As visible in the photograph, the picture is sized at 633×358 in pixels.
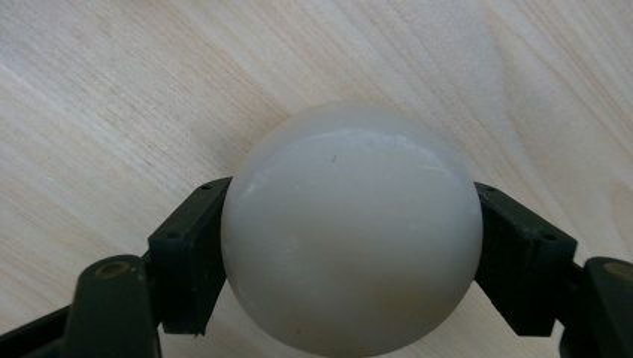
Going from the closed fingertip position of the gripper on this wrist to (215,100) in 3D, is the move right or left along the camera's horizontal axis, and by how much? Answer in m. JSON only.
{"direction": "left", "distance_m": 0.043}

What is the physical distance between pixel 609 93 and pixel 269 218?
0.431 feet

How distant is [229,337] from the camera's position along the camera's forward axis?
134mm

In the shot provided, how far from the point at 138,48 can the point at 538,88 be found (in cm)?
13.8

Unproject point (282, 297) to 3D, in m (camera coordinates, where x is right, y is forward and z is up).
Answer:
(-0.008, 0.078, -0.029)

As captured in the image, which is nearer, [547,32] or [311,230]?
[311,230]

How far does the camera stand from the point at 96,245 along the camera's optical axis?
12.1 cm

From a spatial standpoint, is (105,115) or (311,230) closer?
(311,230)

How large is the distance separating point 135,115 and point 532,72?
0.14 metres

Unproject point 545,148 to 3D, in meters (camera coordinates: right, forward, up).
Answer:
(0.086, 0.121, 0.011)

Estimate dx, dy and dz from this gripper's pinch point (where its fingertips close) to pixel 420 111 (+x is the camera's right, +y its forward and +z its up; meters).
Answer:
(0.028, 0.002, 0.030)

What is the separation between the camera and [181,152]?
0.11 meters

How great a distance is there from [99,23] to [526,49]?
0.467 ft

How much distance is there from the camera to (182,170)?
0.380 ft

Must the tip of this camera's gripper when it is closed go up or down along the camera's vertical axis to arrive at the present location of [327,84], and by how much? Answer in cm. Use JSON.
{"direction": "up", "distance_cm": 3.9}

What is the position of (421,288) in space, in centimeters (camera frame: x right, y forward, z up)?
(2.5, 7.6, -2.6)

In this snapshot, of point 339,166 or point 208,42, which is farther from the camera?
point 208,42

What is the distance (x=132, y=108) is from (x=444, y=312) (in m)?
0.11

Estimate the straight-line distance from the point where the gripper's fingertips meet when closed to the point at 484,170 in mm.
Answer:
56

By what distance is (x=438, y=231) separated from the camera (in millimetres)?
73

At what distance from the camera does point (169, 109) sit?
110mm

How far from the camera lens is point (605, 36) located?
0.368 feet

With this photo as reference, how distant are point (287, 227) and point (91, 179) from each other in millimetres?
85

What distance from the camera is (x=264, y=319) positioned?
81 mm

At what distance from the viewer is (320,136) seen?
6.9cm
